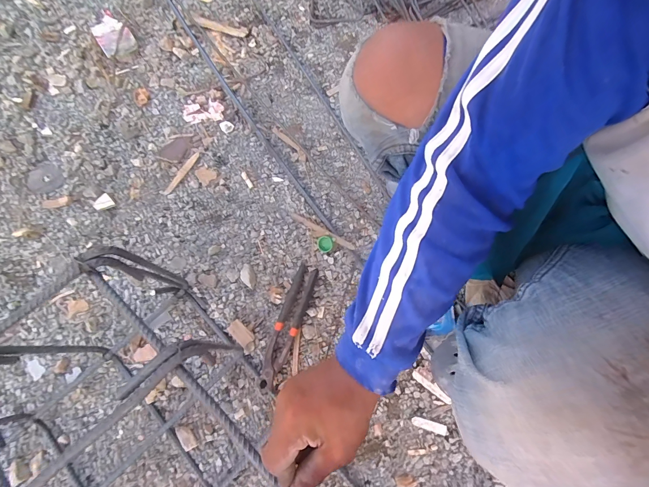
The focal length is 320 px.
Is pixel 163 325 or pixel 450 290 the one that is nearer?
pixel 450 290

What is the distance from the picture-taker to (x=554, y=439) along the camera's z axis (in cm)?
18.0

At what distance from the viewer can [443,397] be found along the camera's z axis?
21.41 inches

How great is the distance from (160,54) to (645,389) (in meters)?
0.954

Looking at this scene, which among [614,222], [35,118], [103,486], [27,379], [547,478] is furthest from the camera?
[35,118]

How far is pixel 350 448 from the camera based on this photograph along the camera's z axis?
0.266m

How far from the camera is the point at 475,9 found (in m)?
0.781

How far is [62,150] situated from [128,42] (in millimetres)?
289

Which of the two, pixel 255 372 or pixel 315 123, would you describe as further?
pixel 315 123

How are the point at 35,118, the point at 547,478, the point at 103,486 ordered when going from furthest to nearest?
the point at 35,118, the point at 103,486, the point at 547,478

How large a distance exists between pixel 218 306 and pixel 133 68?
1.933 feet

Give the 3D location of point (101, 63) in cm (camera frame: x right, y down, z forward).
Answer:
(-50.6, -40.9, 72.3)

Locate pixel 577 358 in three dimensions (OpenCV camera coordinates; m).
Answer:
(0.157, 0.071, 0.197)

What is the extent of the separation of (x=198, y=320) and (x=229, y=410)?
0.541ft

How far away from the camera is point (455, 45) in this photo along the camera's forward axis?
269 millimetres

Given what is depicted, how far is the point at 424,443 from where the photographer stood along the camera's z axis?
526 mm

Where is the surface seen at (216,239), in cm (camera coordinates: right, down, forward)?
(-21.2, -0.8, 62.6)

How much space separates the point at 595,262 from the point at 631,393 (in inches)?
5.63

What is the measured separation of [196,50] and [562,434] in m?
0.906

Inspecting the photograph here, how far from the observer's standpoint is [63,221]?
634 mm

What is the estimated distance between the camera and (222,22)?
77.7 centimetres

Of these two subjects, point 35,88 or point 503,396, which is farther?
point 35,88

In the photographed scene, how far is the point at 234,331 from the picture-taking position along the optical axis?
562 millimetres
